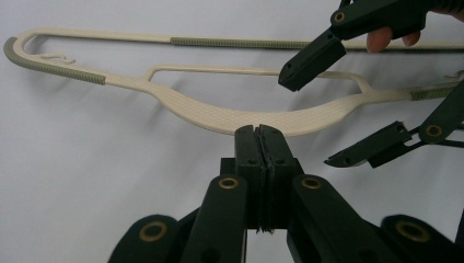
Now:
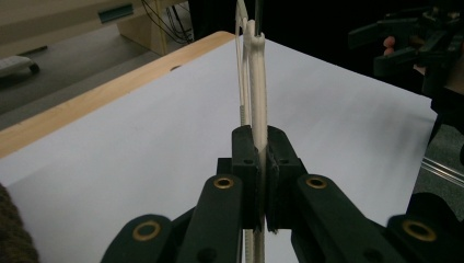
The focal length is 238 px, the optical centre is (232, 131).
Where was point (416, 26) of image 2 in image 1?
out of view
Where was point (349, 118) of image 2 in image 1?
out of view
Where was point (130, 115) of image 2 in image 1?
out of view
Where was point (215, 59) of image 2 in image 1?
out of view
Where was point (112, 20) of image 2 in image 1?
out of view
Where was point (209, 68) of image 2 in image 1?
out of view
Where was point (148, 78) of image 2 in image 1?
out of view
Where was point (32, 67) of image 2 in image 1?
out of view
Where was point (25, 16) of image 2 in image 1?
out of view
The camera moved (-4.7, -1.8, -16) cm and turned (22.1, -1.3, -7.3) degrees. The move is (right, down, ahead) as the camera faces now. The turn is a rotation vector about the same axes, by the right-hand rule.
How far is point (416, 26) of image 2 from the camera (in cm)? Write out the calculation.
In image 1: out of view, so can't triangulate
Estimated depth ≈ 29.9 cm
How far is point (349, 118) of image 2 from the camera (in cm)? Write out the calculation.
In image 1: out of view, so can't triangulate
Estimated depth ≈ 44.4 cm
